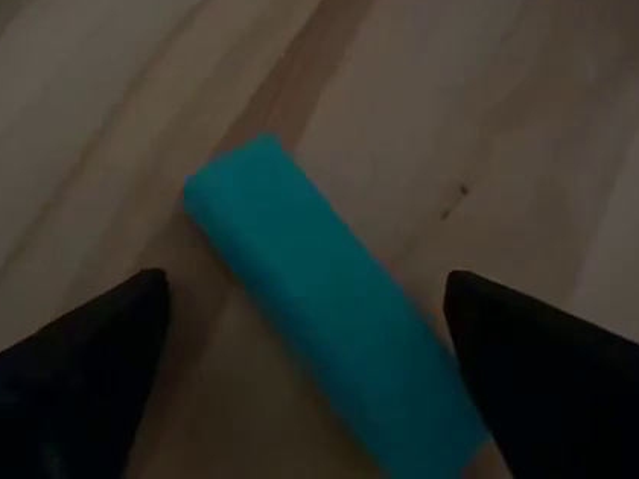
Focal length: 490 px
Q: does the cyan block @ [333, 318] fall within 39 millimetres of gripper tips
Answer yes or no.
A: yes
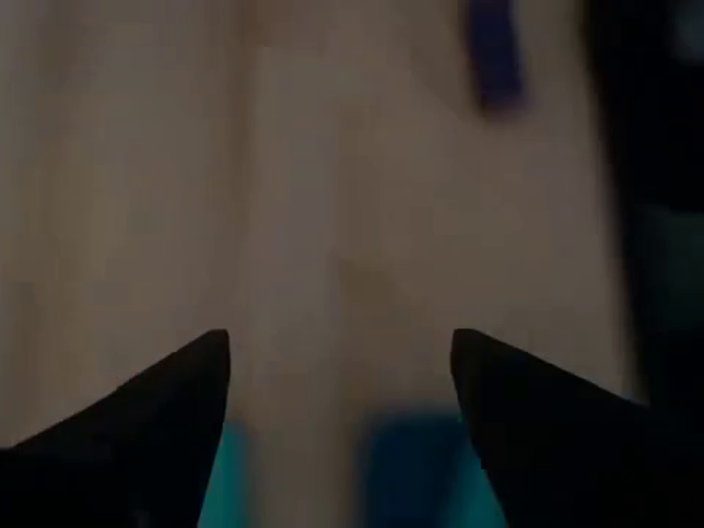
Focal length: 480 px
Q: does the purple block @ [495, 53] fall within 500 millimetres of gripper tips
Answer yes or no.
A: yes
